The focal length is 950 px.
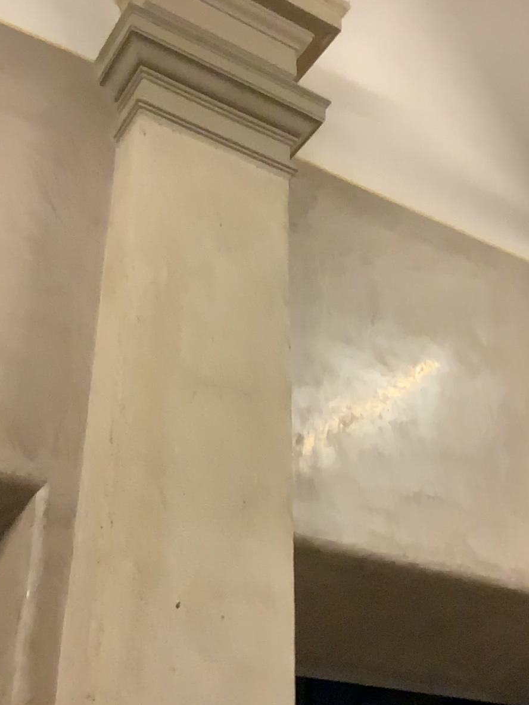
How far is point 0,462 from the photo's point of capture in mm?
2342

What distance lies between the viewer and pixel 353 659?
3.24 metres

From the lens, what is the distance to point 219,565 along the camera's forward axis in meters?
2.33

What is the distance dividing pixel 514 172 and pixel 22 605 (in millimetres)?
3053

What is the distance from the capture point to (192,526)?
235cm

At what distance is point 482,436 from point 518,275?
35.5 inches

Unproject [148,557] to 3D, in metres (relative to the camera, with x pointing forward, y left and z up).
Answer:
(2.22, 0.27, -0.48)

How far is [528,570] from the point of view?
10.4 ft

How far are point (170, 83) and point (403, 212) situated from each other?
1.13m

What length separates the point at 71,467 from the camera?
7.76 feet

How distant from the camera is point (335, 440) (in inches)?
117

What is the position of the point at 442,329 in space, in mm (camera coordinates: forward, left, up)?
(3519, -665, 86)

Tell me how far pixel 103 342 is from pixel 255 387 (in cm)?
44

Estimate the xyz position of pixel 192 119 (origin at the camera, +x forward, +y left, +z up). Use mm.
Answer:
(3004, 226, 734)

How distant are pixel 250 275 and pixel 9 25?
111cm

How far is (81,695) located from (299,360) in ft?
4.41

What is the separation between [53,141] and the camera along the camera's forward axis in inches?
115

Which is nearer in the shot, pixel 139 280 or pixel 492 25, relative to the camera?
pixel 139 280

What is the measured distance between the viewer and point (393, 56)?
4206mm
